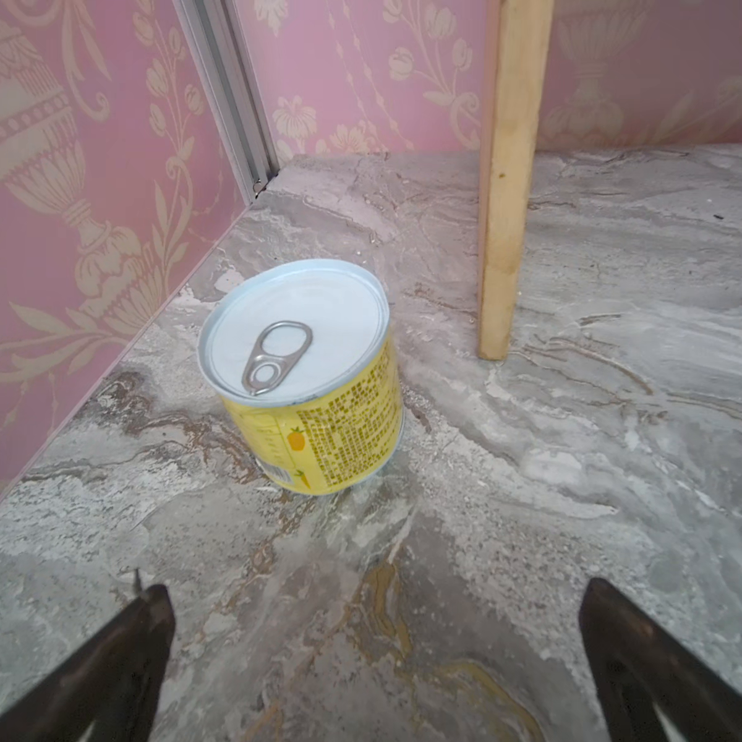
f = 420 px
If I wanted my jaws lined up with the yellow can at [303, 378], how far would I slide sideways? 26 mm to the left
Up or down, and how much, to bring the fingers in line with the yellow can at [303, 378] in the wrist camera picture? 19 mm up
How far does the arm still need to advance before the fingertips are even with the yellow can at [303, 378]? Approx. 63 mm
